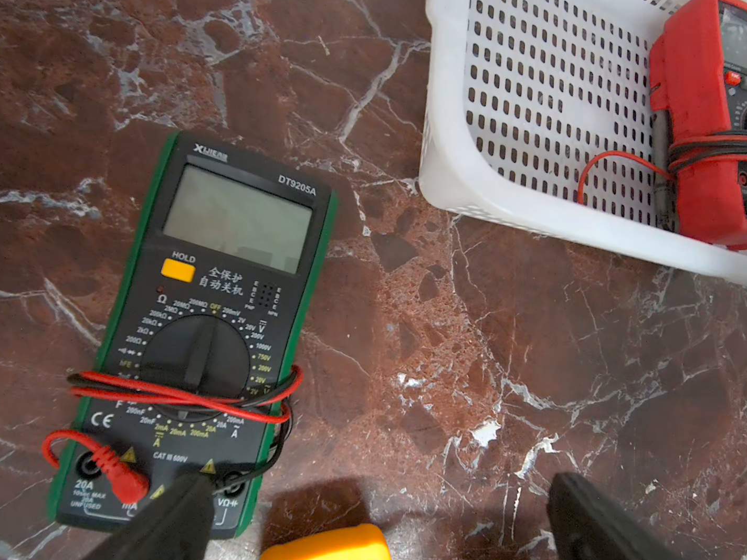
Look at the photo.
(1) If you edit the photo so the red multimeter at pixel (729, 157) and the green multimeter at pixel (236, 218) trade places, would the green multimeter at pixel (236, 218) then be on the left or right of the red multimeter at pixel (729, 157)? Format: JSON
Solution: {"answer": "right"}
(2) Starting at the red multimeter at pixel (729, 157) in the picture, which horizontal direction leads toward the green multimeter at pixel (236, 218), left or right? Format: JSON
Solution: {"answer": "left"}
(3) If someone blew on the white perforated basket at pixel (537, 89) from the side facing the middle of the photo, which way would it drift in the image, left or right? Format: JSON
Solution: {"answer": "right"}
